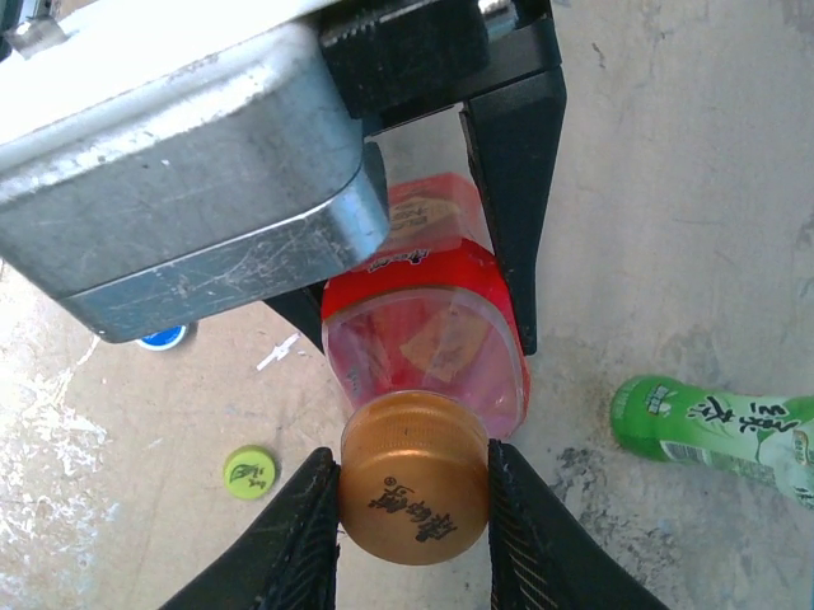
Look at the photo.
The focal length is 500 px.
How far do the arm's fingertips sit from the orange cap located at (413, 479) in mm? 7
In this picture, the small white scrap located at (281, 350) is left of the gripper or right? left
Find: distance between gripper tips and the green bottle. In mm, please. 320
What's the depth of the small white scrap located at (281, 350) in this frame in mm? 312
